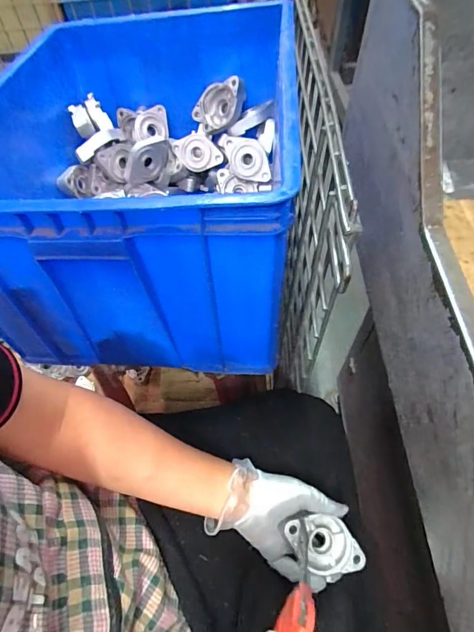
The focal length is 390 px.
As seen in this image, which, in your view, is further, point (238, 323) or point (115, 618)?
point (238, 323)

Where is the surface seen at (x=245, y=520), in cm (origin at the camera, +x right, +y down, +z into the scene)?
(0.7, 22.2, 40.9)

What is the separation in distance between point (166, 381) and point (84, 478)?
27.15 inches

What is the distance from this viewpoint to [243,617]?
1.311 feet

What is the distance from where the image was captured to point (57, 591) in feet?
0.973

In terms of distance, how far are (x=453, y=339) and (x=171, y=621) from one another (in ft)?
1.185

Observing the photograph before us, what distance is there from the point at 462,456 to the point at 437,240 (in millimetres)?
171

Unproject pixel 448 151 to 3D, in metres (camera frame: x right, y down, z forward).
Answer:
(0.335, -0.261, 0.666)

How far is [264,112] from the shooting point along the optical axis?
73.7 centimetres

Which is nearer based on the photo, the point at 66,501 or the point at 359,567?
the point at 66,501

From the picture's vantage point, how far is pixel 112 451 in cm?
36.6

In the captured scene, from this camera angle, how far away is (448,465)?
30.7 cm

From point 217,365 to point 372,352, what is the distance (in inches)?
17.38

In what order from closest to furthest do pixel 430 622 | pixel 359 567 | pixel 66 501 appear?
pixel 66 501 < pixel 359 567 < pixel 430 622

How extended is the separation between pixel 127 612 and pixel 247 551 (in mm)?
162

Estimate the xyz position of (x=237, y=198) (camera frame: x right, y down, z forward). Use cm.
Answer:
(-0.1, -9.5, 32.5)

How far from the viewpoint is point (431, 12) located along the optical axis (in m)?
0.364

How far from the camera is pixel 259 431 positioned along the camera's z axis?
0.492 m

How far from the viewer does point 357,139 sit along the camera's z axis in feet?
1.736

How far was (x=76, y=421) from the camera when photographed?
35.1 centimetres

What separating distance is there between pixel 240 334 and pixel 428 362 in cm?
22.7

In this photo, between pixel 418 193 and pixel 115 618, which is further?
pixel 418 193

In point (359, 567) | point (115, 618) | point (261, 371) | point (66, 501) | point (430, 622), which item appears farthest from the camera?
point (430, 622)
